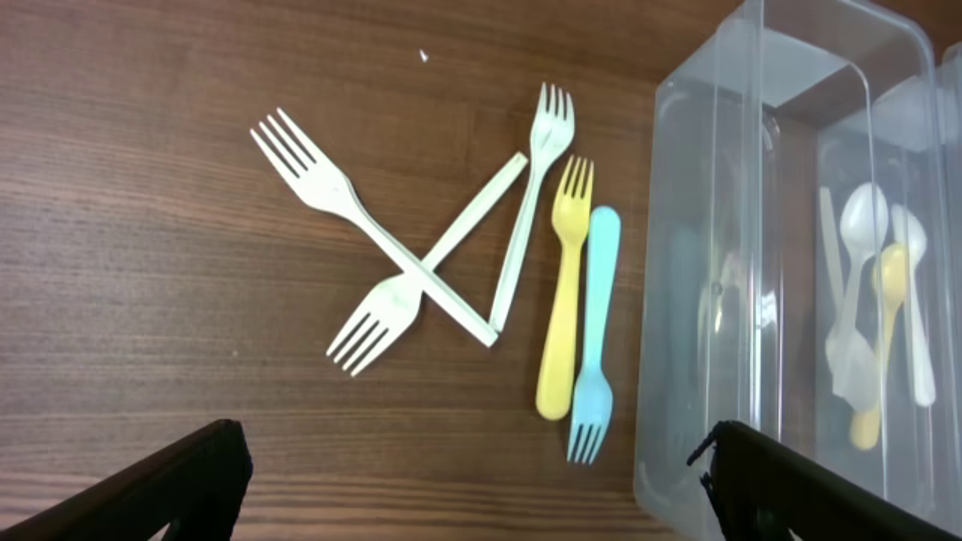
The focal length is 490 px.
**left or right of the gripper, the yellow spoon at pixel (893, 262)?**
Right

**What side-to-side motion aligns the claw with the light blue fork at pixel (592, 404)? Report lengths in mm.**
Right by 66 millimetres

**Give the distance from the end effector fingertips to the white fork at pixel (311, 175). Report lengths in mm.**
213 millimetres

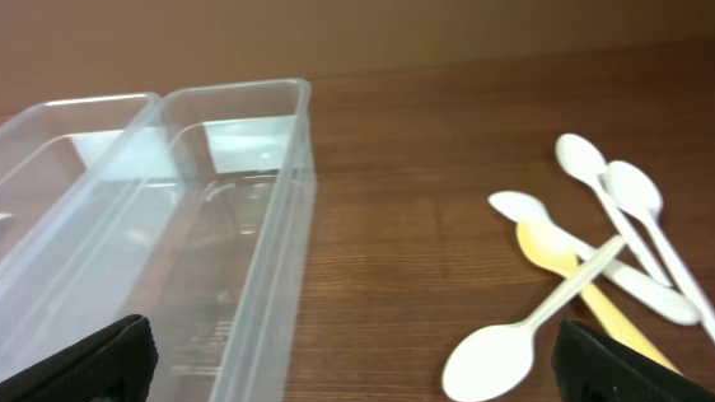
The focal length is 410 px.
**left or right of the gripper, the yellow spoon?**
Right

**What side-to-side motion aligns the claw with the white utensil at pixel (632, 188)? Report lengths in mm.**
Right by 223 millimetres

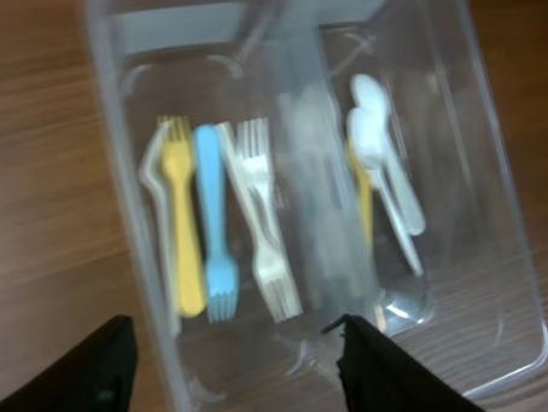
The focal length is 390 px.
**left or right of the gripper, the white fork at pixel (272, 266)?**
Right

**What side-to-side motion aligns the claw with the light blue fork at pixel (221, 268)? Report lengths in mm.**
Left by 16 millimetres

